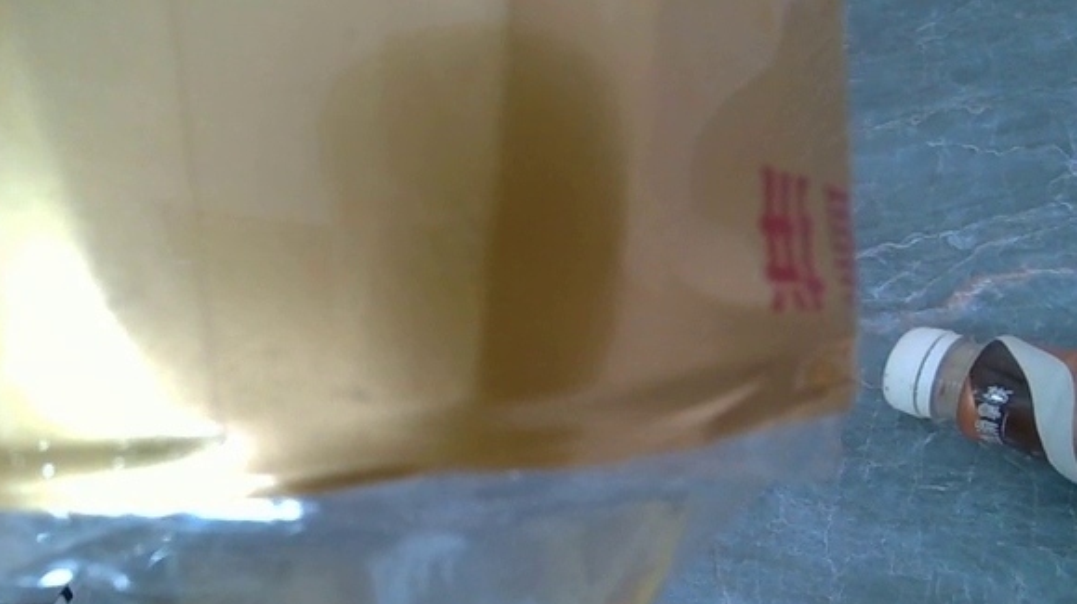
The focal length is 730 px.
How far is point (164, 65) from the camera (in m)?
0.055
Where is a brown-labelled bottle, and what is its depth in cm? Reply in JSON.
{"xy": [1009, 389], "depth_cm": 23.2}
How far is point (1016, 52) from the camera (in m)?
0.321
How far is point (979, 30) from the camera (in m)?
0.337
